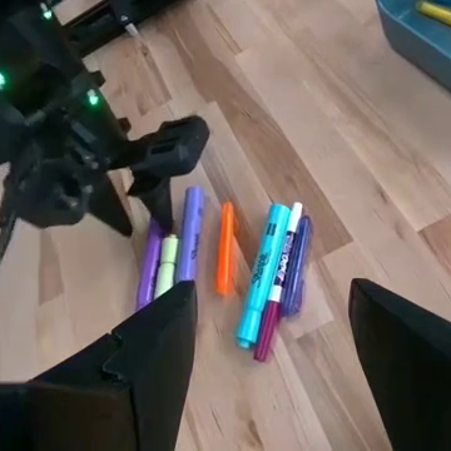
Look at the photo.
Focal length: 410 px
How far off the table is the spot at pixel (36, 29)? 19.9 centimetres
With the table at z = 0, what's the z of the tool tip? 21.1 centimetres
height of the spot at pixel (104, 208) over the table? 5.3 centimetres
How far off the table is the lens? 31.4 centimetres
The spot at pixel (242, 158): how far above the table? 0.0 centimetres
